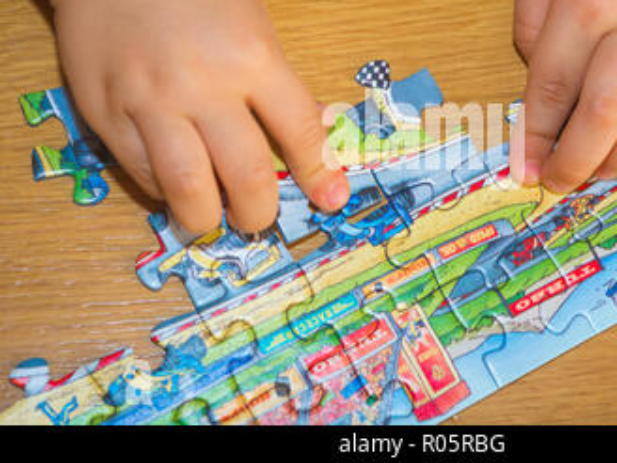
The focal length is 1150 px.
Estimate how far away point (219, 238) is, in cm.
26.3
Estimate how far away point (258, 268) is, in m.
0.262
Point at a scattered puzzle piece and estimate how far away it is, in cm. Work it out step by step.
Position in the image: (72, 153)
Edge pixels: (36, 93), (98, 202)
Apparent size = sqrt((98 - 36)^2 + (202 - 93)^2) = 125 px
True size: about 2.9 cm
Distance = focal length * true size / apparent size = 1150 * 2.9 / 125 = 26.7 cm
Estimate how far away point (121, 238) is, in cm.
26.3
